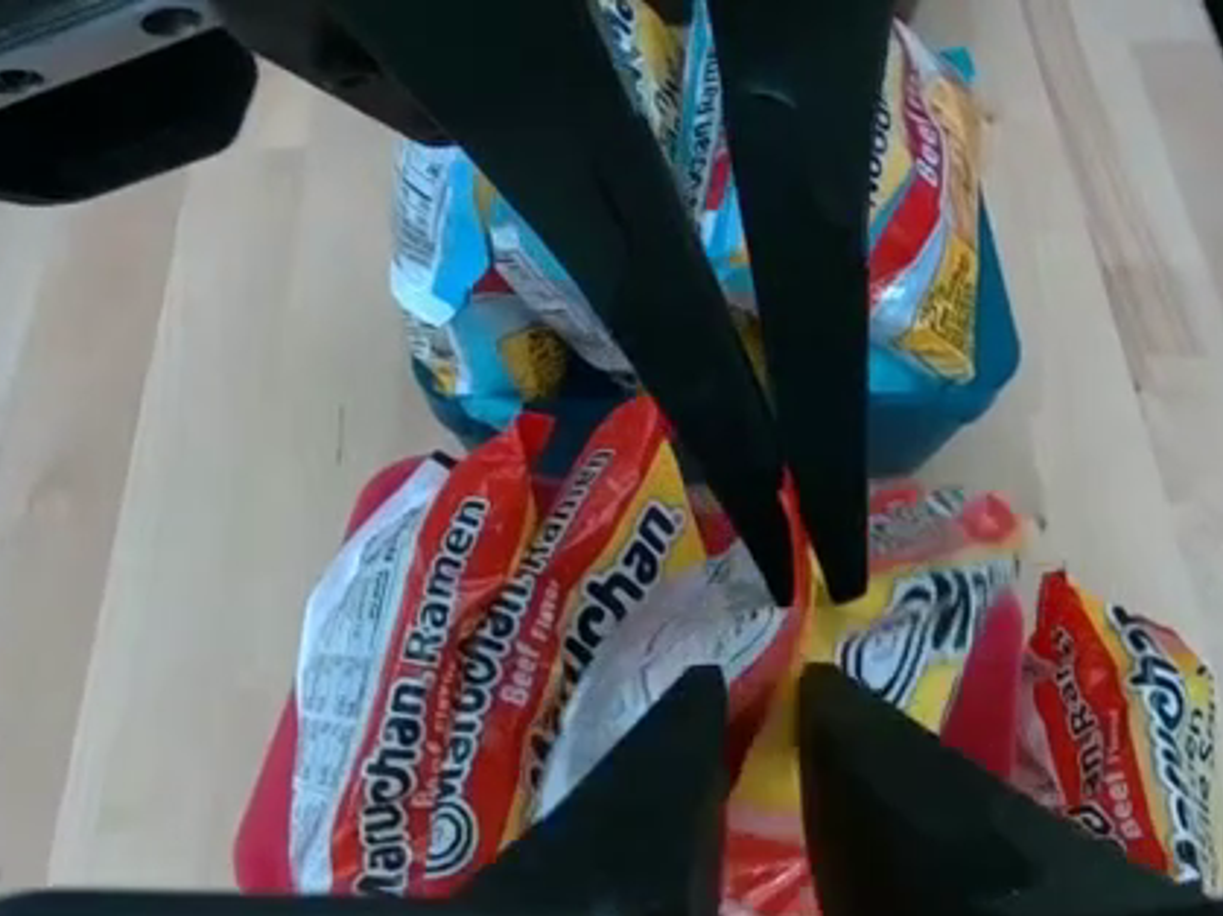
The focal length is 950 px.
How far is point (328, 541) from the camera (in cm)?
32.7
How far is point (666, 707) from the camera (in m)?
0.092
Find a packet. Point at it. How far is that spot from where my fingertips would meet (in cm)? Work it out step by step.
Where the fingertips would meet: pixel (756, 699), depth ≈ 11.0 cm
Packet: pixel (1122, 689), depth ≈ 22.8 cm
Forward = object depth - fingertip depth = 22.8 - 11.0 = 11.8 cm
Right of the fingertips ≈ 10.0 cm
Down from the fingertips ≈ 1.9 cm
Total distance = √(forward² + right² + down²) = √(11.8² + 10.0² + 1.9²) = 15.6 cm
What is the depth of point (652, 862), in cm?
6.2
